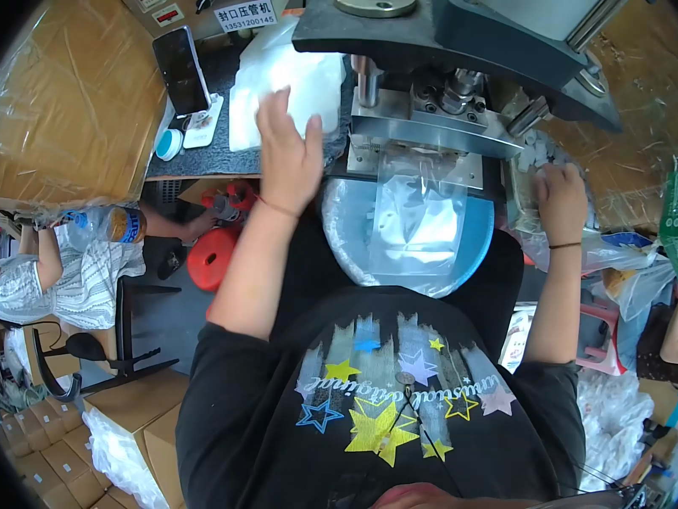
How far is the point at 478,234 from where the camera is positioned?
0.52 meters

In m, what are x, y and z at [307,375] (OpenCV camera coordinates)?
(-0.039, 0.147, 0.295)

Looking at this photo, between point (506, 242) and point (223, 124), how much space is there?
65.7 centimetres

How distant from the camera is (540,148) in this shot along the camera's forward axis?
0.33 metres

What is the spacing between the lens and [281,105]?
26.3 centimetres

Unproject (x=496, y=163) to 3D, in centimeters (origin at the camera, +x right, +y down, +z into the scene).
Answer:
(27.7, -16.3, 38.3)

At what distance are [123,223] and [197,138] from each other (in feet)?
1.17

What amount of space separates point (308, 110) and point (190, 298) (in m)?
1.10

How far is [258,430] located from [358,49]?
1.012 ft

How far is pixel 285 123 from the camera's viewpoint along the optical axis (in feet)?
0.89

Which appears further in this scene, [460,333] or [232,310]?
[460,333]

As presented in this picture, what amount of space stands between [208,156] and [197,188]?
0.57m

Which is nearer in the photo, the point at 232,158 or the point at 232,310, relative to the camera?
the point at 232,310

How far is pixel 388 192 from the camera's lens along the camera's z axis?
1.092ft

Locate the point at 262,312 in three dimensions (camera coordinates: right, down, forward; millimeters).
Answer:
(-109, 82, 358)

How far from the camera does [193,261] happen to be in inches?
38.20

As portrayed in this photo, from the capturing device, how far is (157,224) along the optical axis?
94.7 cm

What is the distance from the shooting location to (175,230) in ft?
3.28

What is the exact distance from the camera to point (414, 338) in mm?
358

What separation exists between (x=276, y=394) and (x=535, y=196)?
474 millimetres
